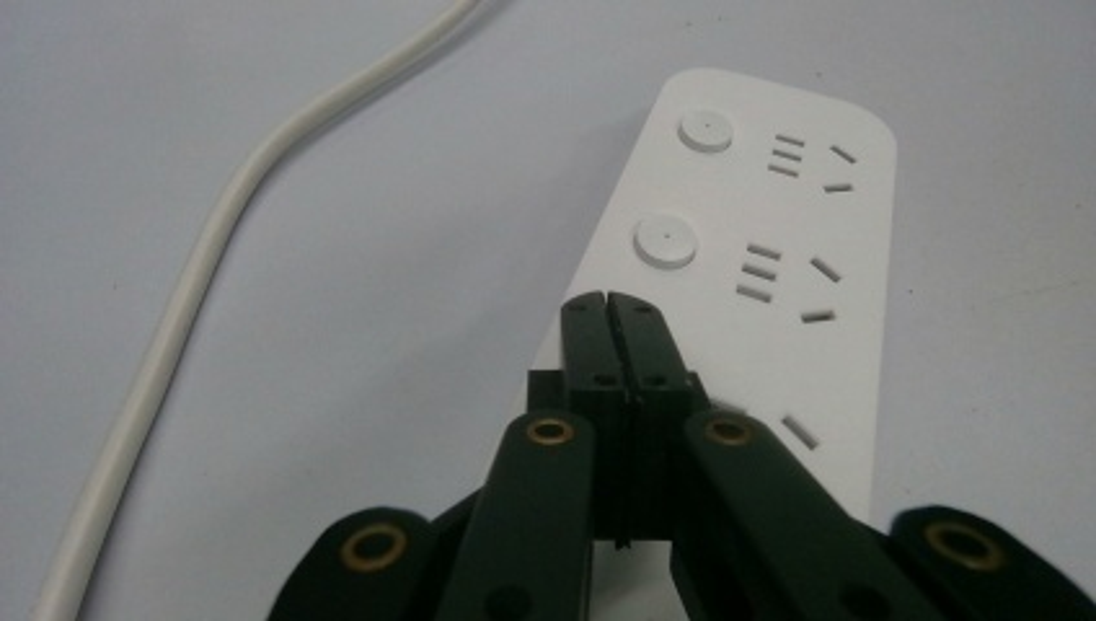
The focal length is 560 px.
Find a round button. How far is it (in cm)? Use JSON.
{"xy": [663, 239], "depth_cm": 13.1}
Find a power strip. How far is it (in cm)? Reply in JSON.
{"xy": [743, 231], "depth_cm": 13.5}
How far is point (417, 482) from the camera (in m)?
0.131
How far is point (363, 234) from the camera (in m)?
0.171
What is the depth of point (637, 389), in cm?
7.9
